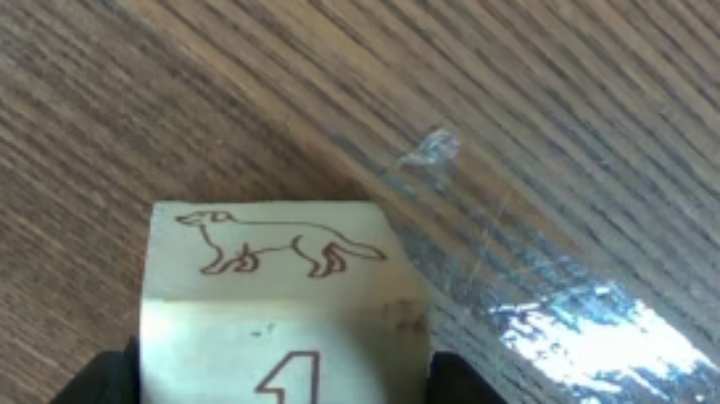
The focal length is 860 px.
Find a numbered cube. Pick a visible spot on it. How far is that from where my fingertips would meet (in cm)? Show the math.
Where the fingertips would meet: at (280, 393), depth: about 9.5 cm
Numbered cube: at (280, 334), depth: about 8.7 cm
Forward = object depth - fingertip depth = 8.7 - 9.5 = -0.8 cm
Right of the fingertips: about 0.0 cm
Down from the fingertips: about -0.9 cm
Distance = sqrt(forward^2 + right^2 + down^2) = sqrt((-0.8)^2 + 0.0^2 + (-0.9)^2) = 1.2 cm
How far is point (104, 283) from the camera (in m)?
0.115
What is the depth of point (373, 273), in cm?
9.4
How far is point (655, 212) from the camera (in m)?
0.122
